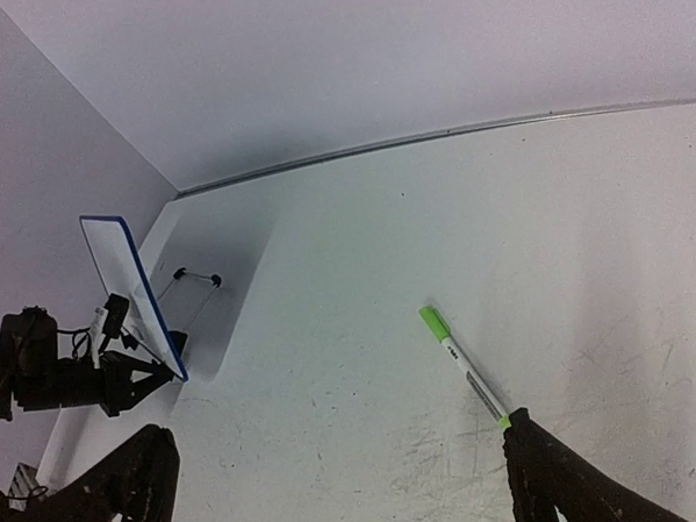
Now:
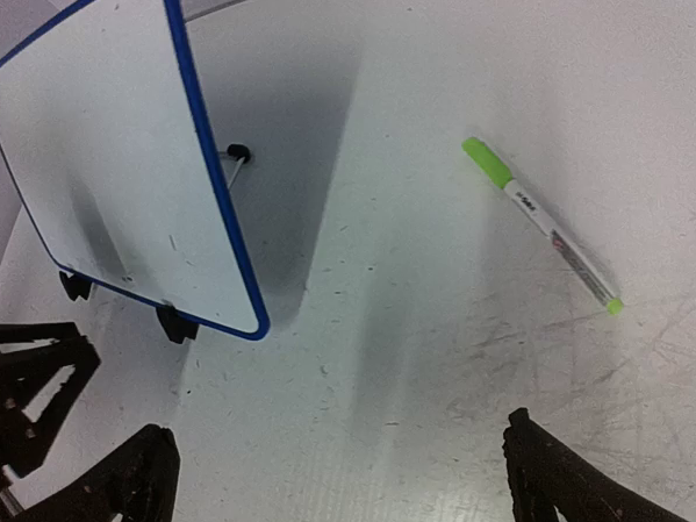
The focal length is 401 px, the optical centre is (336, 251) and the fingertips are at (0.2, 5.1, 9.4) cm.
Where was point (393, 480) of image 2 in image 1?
out of view
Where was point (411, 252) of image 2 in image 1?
[379, 384]
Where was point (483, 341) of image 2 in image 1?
[418, 442]
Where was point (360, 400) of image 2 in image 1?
[339, 475]
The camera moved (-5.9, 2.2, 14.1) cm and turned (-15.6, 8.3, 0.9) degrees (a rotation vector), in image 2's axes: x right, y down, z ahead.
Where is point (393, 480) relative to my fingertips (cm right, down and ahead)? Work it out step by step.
In image 1: out of view, so can't triangulate
Depth: about 19.9 cm
Right of the camera: about 3.2 cm
Down from the camera: about 12.9 cm
Offset = (right, down, depth) - fingertips = (3.2, 12.9, 19.9) - (0.2, 5.1, 9.4) = (3.0, 7.8, 10.5) cm
Is that point where the fingertips would close? no
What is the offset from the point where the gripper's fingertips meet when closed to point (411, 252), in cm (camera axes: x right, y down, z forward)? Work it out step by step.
In image 1: (379, 384)
Lens distortion: small
Corrected for the turn = (379, 384) rotated by (15.6, -8.3, -0.9) degrees = (321, 270)
Parallax in x = 321 - 411 = -90 px
Pixels from centre = 321 - 336 = -15 px
Depth = (focal length * move right - pixels from centre * move ahead) / parallax = (401 * (-5.9) - (-15) * 14.1) / (-90) = (-2365.9 - (-211.5)) / (-90) = -2154.4 / (-90) = 23.9 cm
Right of the camera = (x - centre x) * depth / focal length = (411 - 336) * 23.9 / 401 = 4.5 cm
Down from the camera = (y - centre y) * depth / focal length = (252 - 251) * 23.9 / 401 = 0.1 cm
Offset = (right, down, depth) - fingertips = (4.5, 0.1, 23.9) - (0.2, 5.1, 9.4) = (4.3, -5.0, 14.5) cm
Is that point where the fingertips would close? no
